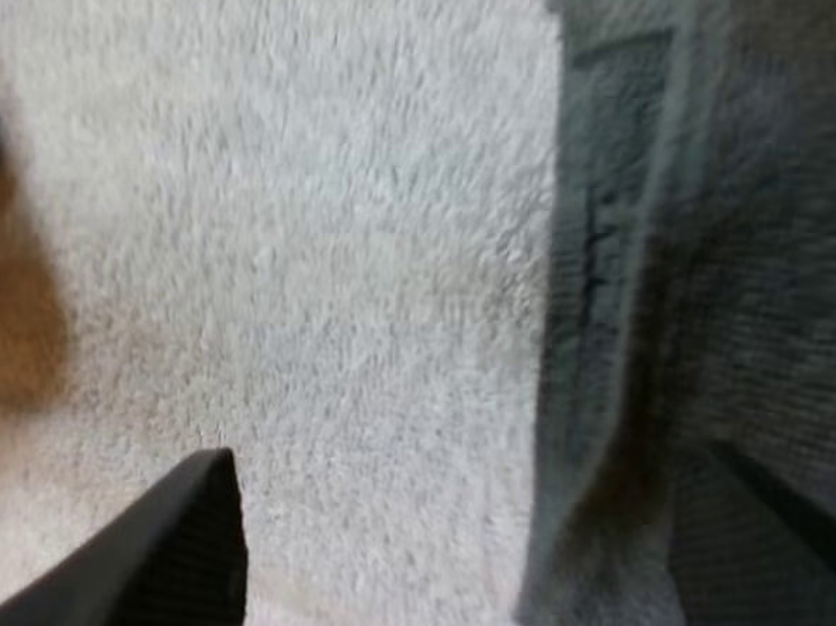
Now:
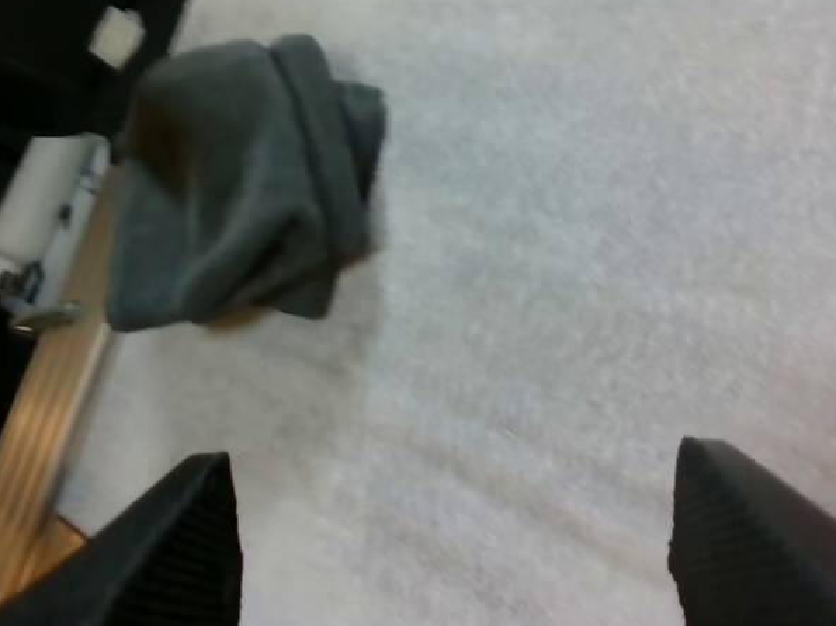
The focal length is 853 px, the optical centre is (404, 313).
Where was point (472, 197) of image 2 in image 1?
[140, 75]
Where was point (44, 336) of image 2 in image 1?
out of view
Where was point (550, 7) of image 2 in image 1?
out of view
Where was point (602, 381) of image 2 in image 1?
[431, 410]
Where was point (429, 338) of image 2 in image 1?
[143, 349]
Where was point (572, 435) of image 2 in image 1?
[403, 511]
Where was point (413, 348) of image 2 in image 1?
[126, 367]
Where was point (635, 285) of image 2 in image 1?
[452, 220]
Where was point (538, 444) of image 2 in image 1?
[353, 526]
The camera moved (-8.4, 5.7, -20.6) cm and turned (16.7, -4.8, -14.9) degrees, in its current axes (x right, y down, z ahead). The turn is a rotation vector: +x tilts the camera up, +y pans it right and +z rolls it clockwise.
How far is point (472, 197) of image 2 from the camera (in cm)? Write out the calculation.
Match in image 1: (140, 75)
Lens distortion: small
Without the rotation = (140, 75) rotated by (-16.7, 4.8, 14.9) degrees = (260, 283)
Disparity in x = 260 - 472 = -212 px
Pixels from centre = 260 - 404 = -144 px
Depth = (focal length * move right - pixels from centre * move ahead) / disparity = (853 * (-8.4) - (-144) * (-20.6)) / (-212) = (-7165.2 - 2966.4) / (-212) = -10131.6 / (-212) = 47.8 cm
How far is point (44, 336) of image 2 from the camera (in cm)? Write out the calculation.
Match in image 1: out of view, so can't triangulate
Depth ≈ 69.2 cm
